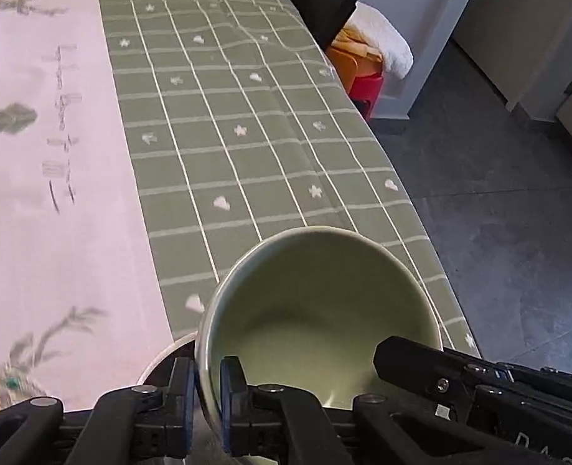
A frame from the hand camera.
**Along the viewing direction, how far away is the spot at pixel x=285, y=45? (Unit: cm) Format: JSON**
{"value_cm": 62.5}

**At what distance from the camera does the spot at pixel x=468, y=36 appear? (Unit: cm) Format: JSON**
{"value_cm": 252.1}

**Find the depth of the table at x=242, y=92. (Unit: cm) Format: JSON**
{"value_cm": 53.6}

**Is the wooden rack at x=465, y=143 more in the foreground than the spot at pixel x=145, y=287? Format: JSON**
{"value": null}

